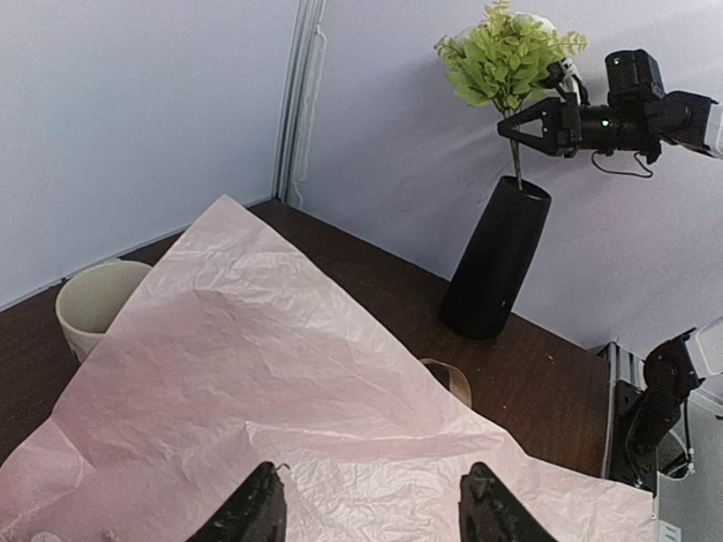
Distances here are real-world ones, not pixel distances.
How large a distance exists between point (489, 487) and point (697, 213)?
1.974 ft

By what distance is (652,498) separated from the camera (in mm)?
287

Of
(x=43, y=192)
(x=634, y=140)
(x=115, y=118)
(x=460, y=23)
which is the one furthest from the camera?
(x=460, y=23)

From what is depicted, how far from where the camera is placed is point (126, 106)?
450mm

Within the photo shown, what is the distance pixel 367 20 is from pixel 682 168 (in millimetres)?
569

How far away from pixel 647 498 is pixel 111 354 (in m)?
0.517

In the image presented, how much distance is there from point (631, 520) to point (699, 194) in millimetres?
453

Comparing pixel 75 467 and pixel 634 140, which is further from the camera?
pixel 634 140

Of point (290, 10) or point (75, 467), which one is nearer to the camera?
point (75, 467)

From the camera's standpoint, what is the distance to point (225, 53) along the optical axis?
55.0 centimetres

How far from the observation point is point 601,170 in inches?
19.25

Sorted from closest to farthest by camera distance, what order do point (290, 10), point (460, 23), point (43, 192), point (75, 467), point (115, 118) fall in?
point (75, 467), point (43, 192), point (115, 118), point (460, 23), point (290, 10)

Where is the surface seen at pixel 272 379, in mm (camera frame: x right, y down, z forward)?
(-69, 84, 288)

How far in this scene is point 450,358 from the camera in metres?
0.475

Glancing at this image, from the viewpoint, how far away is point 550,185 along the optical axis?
541 mm

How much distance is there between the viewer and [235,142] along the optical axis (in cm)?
66.6

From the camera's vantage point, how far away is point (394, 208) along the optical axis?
70.8 centimetres

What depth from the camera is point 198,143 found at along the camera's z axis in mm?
596

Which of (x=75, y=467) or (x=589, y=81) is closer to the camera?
(x=75, y=467)

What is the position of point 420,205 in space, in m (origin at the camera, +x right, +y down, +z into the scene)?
(0.104, -0.116, 0.678)

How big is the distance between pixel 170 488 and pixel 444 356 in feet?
1.137

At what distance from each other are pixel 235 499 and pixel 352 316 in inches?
9.00

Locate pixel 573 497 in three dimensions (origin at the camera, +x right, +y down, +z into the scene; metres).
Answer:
(0.213, 0.227, 0.304)
